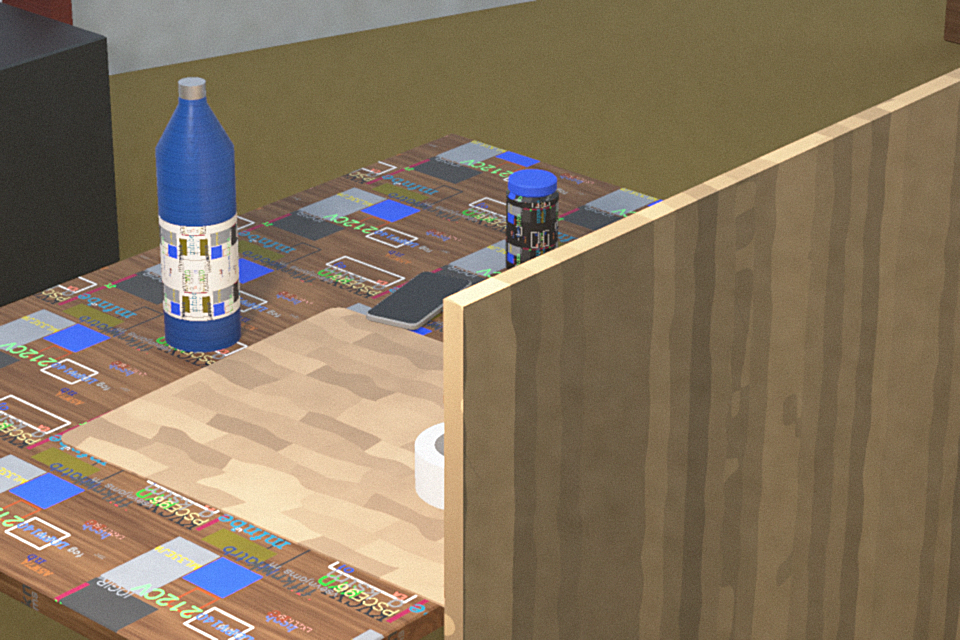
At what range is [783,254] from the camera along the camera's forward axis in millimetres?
2295

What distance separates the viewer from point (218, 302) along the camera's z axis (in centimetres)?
297.8

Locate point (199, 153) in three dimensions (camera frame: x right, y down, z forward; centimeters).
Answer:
(-31.0, -18.4, 290.2)

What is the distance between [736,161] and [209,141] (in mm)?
2562

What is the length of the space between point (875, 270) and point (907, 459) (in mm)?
243

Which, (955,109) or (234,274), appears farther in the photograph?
(234,274)

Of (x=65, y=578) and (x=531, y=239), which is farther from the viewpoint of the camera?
(x=531, y=239)

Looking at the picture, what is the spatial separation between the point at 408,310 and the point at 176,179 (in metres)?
0.336

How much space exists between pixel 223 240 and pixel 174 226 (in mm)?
57

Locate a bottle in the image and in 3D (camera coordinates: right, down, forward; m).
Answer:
(198,226), at (-0.315, -0.104, 2.932)

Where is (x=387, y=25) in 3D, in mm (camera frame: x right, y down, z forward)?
(-216, -687, 6119)

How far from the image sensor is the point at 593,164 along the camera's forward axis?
5313 millimetres

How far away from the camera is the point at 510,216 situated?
3167mm

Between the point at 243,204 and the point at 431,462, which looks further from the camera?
the point at 243,204

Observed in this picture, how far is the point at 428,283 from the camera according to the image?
3150 mm

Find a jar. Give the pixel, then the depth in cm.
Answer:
(531, 216), 315.2 cm

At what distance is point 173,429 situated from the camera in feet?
9.235

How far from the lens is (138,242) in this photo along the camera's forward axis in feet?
16.193

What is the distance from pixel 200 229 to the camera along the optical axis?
2.934m
